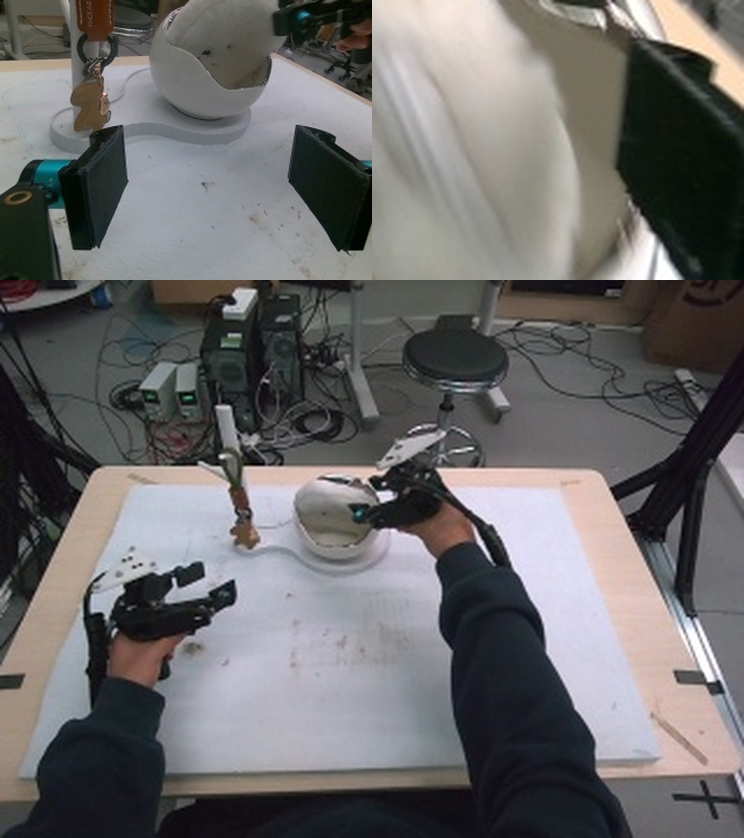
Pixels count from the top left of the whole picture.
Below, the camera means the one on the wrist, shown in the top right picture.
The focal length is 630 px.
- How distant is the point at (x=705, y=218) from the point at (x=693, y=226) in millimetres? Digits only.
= 3
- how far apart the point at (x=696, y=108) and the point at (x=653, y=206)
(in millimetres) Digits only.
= 20
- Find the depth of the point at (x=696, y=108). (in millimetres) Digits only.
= 95
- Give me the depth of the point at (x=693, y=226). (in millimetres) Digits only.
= 97
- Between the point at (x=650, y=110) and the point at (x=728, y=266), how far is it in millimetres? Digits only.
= 29
